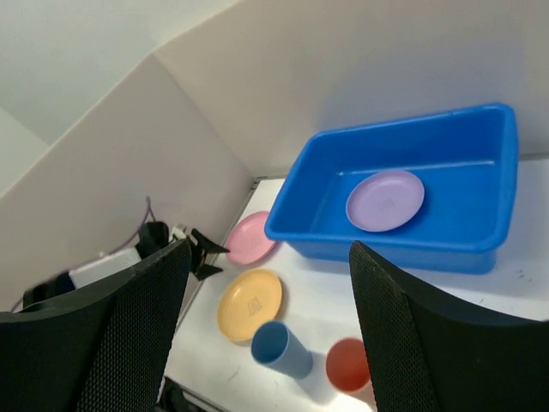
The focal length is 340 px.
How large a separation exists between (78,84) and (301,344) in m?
1.26

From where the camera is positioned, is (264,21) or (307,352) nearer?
(307,352)

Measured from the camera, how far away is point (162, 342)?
11.5cm

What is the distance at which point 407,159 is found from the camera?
2.935 feet

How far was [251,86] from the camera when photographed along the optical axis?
943mm

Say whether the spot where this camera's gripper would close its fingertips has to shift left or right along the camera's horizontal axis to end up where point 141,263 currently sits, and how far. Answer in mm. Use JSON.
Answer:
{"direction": "left", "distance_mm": 40}

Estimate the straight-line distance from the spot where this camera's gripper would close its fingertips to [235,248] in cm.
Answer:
93.6

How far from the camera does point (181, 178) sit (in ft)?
3.47

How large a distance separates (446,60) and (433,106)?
118mm

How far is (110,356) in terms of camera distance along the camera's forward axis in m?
0.08

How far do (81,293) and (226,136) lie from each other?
43.94 inches

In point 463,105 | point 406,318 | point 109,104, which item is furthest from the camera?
point 109,104

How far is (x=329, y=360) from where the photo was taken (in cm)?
55.8

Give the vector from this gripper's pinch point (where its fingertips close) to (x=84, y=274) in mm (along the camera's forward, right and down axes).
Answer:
(461, -356, 110)

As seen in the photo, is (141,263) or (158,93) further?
(158,93)

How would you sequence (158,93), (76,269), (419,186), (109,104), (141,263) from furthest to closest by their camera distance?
(158,93)
(109,104)
(419,186)
(76,269)
(141,263)

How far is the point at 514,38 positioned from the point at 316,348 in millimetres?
709

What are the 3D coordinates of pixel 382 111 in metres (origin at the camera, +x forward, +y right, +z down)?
(0.846, 0.252, -0.233)

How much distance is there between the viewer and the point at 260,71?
35.16 inches

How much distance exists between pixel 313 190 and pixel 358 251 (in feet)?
2.72

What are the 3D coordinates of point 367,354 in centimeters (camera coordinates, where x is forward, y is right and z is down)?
(11.7, 3.0, 5.3)

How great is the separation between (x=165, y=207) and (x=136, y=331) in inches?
38.06

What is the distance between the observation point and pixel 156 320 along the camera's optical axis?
0.11 meters

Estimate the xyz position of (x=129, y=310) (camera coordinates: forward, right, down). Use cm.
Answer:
(9.0, -4.1, 2.9)

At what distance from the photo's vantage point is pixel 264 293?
2.885 ft

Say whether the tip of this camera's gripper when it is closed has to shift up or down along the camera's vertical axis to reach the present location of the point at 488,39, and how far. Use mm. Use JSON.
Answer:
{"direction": "up", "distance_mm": 325}

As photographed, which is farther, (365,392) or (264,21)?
(264,21)
